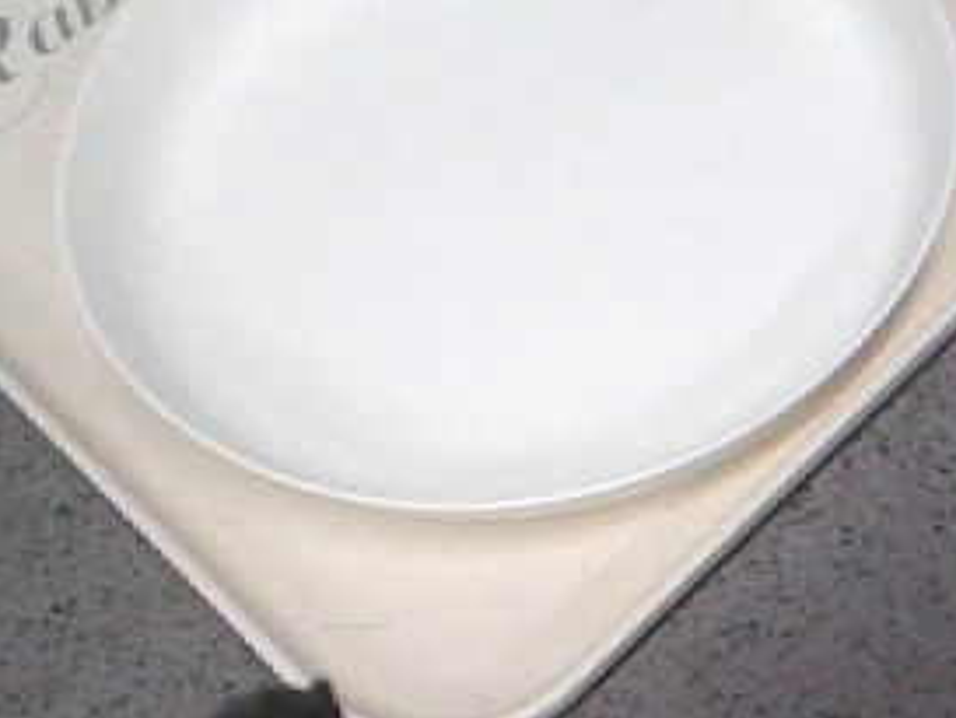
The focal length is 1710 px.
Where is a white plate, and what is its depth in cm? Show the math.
Location: (506, 162)
Edge pixels: (72, 260), (953, 57)
Size in pixels = √((953 - 72)² + (260 - 57)²) = 904 px
Actual size ≈ 18.1 cm
Distance = focal length × actual size / size in pixels = 1710 × 18.1 / 904 = 34.2 cm
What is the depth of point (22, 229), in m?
0.37
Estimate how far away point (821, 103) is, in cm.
36.4
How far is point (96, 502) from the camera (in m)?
0.33
